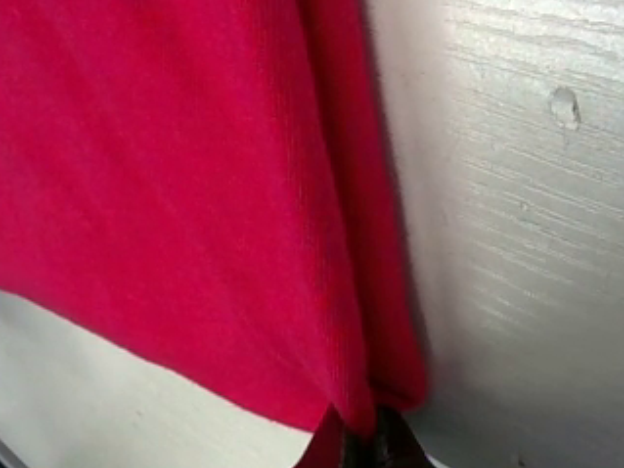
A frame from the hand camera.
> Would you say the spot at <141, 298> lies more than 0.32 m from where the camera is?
No
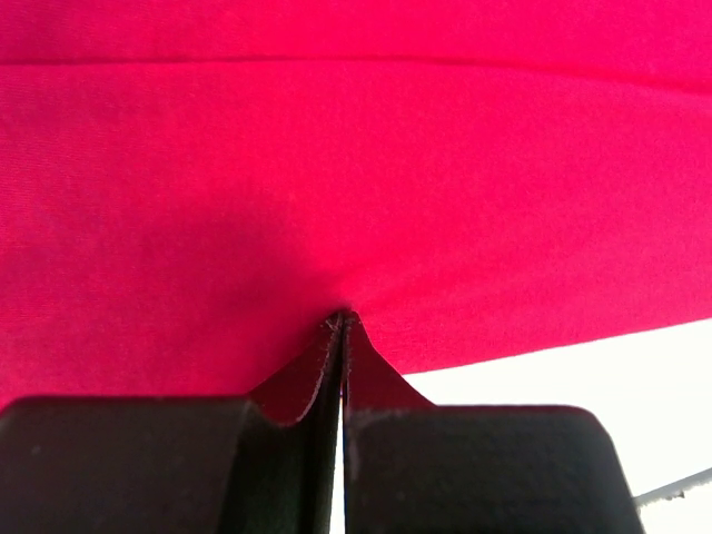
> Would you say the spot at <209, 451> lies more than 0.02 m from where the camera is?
Yes
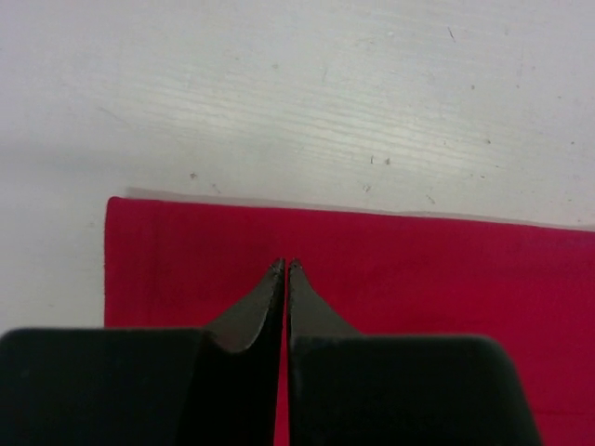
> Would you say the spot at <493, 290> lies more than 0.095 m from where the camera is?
Yes
